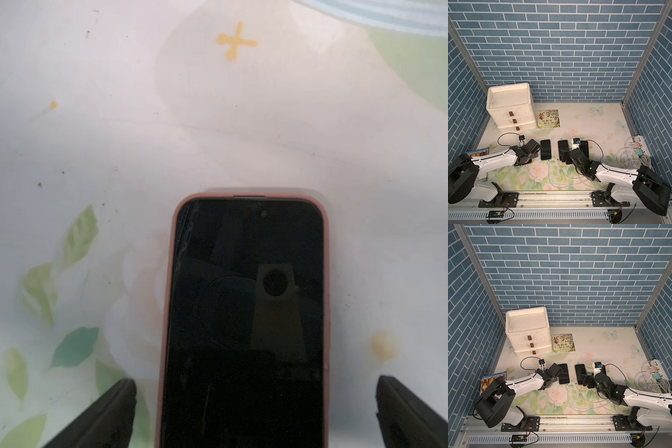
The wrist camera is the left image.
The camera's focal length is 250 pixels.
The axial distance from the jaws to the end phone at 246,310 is 2.8 centimeters.
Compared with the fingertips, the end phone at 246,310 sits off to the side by 0.4 centimeters to the left.
